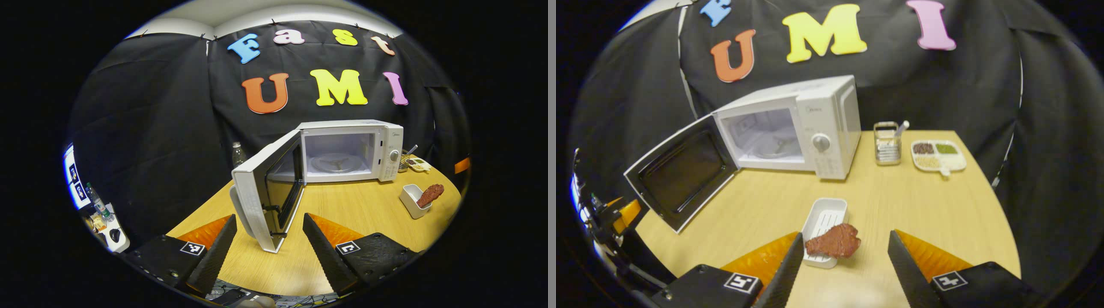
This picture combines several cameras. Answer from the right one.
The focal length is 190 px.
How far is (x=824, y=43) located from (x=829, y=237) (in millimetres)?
801

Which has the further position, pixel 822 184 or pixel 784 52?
pixel 784 52

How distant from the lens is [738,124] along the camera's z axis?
0.579m

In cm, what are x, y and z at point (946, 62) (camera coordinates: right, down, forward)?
(47.0, -43.8, 55.9)

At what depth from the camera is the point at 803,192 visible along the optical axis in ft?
1.464

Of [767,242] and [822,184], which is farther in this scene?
[822,184]

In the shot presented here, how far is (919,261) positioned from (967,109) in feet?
2.734

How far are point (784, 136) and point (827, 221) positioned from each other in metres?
0.422

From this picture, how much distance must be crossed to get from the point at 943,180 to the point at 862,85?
1.804ft

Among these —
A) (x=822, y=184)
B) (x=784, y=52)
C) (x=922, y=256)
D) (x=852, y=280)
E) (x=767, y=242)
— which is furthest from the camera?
(x=784, y=52)

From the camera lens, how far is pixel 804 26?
629 mm

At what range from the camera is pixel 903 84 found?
677 millimetres

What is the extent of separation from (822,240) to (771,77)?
2.699ft

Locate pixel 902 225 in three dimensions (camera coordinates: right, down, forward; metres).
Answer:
(0.135, 0.150, 0.300)

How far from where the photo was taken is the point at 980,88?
55.1 centimetres

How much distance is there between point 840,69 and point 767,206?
662mm

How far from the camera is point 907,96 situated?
0.698m

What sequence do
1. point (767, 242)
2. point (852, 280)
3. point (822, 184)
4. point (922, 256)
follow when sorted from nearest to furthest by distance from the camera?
point (922, 256), point (852, 280), point (767, 242), point (822, 184)

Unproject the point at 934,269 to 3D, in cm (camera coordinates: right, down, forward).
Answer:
(6.0, 7.6, 7.4)

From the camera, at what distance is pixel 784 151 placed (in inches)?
22.83

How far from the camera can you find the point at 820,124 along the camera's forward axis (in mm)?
376

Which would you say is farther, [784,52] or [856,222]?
[784,52]

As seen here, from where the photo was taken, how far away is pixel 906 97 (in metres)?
0.706
